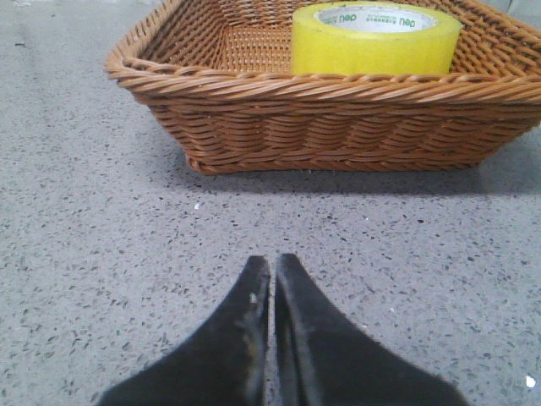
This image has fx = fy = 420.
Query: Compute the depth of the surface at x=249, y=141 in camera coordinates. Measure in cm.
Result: about 21.6 cm
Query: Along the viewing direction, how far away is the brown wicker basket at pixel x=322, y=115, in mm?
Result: about 196 mm
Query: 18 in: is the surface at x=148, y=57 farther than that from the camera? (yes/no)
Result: no
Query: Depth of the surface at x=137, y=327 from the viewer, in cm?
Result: about 15.8 cm
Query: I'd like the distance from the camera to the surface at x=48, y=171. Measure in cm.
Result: about 24.2 cm
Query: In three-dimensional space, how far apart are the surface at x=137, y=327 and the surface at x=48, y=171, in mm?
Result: about 131 mm
